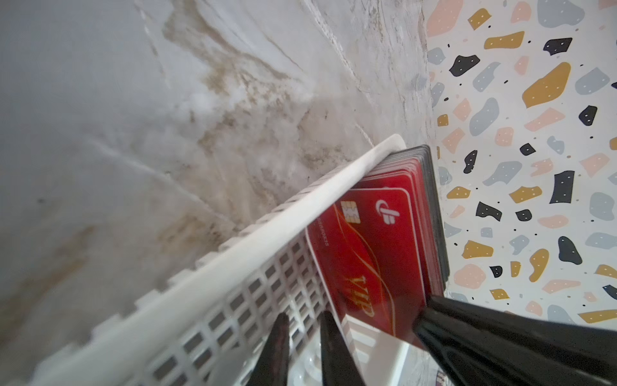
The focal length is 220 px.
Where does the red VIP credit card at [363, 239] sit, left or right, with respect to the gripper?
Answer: Right
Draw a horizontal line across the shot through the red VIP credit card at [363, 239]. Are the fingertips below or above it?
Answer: Below
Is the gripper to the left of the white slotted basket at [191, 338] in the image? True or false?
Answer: False
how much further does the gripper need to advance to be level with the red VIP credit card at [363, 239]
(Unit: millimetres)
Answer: 26 millimetres
